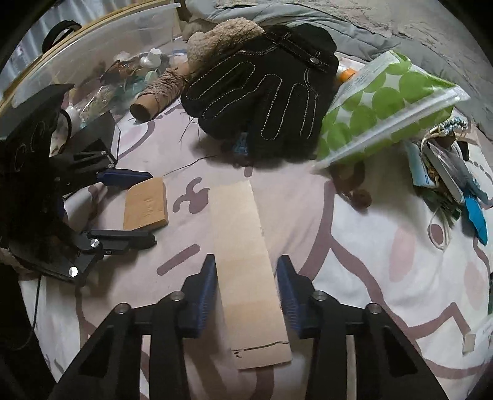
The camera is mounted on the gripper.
teleop here, will the plank fit between the pads at 7 cm open?
1: Yes
2: No
-> 1: Yes
